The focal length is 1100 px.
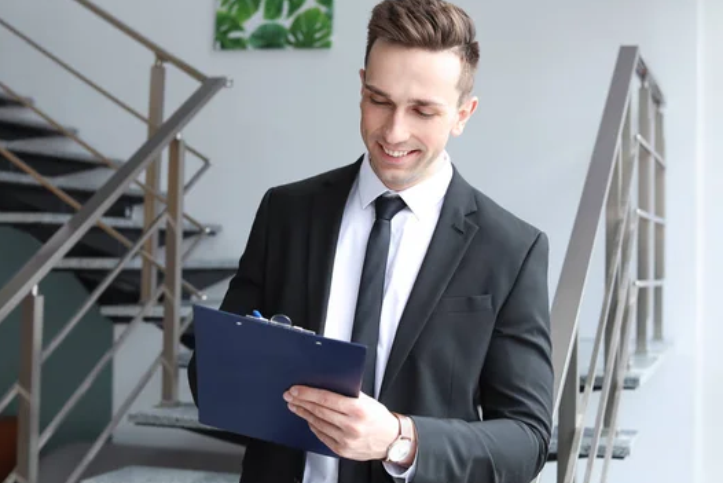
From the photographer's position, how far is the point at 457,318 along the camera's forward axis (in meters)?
1.29

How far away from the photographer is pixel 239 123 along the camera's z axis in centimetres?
444

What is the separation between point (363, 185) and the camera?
1386 mm

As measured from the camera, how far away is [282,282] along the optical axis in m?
1.36

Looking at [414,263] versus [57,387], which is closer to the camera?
[414,263]

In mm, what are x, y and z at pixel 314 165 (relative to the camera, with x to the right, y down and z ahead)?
(-186, -297, 4328)

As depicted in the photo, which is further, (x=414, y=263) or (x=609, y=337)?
(x=609, y=337)

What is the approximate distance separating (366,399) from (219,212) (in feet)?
10.9

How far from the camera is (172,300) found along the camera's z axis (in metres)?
3.34

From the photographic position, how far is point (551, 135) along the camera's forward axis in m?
4.04

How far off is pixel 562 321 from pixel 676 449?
2.08 m

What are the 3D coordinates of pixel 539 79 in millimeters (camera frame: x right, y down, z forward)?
(656, -598, 4059)

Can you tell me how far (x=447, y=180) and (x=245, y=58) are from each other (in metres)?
3.18

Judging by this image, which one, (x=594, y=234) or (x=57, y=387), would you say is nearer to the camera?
(x=594, y=234)

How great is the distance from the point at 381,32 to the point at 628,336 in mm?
1670

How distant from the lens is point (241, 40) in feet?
14.5

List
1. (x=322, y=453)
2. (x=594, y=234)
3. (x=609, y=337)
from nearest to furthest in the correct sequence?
(x=322, y=453)
(x=594, y=234)
(x=609, y=337)

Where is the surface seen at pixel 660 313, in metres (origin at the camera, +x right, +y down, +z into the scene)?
(1.04, 0.25, 3.82)

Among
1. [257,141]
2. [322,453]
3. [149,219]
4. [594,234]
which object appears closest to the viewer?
[322,453]

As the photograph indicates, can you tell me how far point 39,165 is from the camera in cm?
418

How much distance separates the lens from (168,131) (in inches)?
127

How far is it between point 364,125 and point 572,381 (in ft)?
3.62

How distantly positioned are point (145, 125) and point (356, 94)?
924 millimetres
